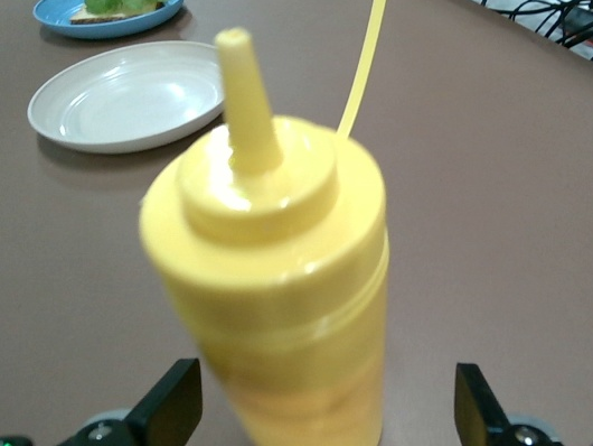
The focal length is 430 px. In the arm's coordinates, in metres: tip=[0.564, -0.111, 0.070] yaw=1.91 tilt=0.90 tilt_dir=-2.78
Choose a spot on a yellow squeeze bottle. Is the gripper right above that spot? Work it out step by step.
Yellow squeeze bottle: at (262, 224)
Going straight down, the gripper lands at: (332, 372)
Error right in the image ≈ -0.007 m
Error up in the image ≈ -0.011 m, ignoring height (the point only appears above the landing spot because of the viewpoint)
Image right, in the arm's axes = (cos(yaw), sin(yaw)) = (cos(1.91), sin(1.91)) = (-0.333, 0.943)
Image up, in the arm's axes = (-sin(yaw), cos(yaw)) = (-0.943, -0.333)
Move = error right * image right + error up * image up = -0.007 * (-0.333, 0.943) + (-0.011) * (-0.943, -0.333) = (0.013, -0.003) m
New position = tip + move = (0.564, -0.111) + (0.013, -0.003) = (0.577, -0.114) m
Distance to move = sqrt(0.013^2 + (-0.003)^2) = 0.013 m
Lined up (within 0.02 m)? 0.013 < 0.02, so yes
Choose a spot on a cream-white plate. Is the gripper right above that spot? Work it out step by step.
Cream-white plate: at (135, 98)
Going straight down, the gripper lands at: (332, 372)
Error right in the image ≈ -0.221 m
Error up in the image ≈ 0.333 m
Image right, in the arm's axes = (cos(yaw), sin(yaw)) = (cos(1.91), sin(1.91)) = (-0.333, 0.943)
Image up, in the arm's axes = (-sin(yaw), cos(yaw)) = (-0.943, -0.333)
Move = error right * image right + error up * image up = -0.221 * (-0.333, 0.943) + 0.333 * (-0.943, -0.333) = (-0.240, -0.319) m
New position = tip + move = (0.564, -0.111) + (-0.240, -0.319) = (0.324, -0.430) m
Distance to move = sqrt((-0.240)^2 + (-0.319)^2) = 0.399 m
Lined up (within 0.02 m)? 0.399 >= 0.02, so no
